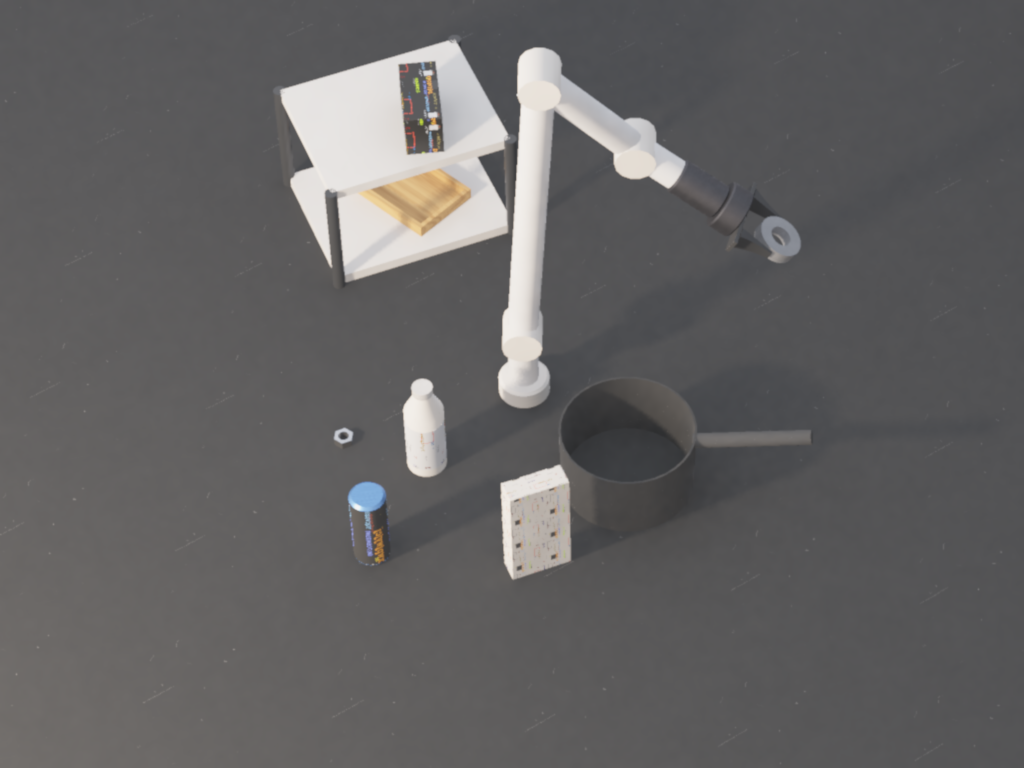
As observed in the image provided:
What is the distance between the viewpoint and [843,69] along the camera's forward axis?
549.4 centimetres

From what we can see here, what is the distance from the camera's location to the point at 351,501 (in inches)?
187.87

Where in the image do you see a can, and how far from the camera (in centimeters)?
[369, 523], 478.4 centimeters

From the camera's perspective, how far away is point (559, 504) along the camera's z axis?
187.01 inches

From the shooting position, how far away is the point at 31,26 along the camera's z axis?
560.8 centimetres

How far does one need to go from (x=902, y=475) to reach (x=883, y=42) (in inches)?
35.82

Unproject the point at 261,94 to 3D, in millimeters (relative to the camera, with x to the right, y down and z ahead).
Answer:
(-408, -471, 5491)

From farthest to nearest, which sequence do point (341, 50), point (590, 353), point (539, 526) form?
point (341, 50) → point (590, 353) → point (539, 526)

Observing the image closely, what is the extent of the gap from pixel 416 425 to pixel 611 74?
2.924ft

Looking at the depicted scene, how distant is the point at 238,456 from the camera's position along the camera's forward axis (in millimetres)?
5001

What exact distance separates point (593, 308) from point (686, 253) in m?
0.184

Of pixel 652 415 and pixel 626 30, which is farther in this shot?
pixel 626 30

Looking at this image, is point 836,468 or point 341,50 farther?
point 341,50

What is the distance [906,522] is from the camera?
192.51 inches

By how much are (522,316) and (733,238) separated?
0.353m

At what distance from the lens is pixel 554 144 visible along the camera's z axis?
17.720ft

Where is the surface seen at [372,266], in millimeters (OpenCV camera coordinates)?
(-216, -182, 5217)

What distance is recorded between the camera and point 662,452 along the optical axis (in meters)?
4.980
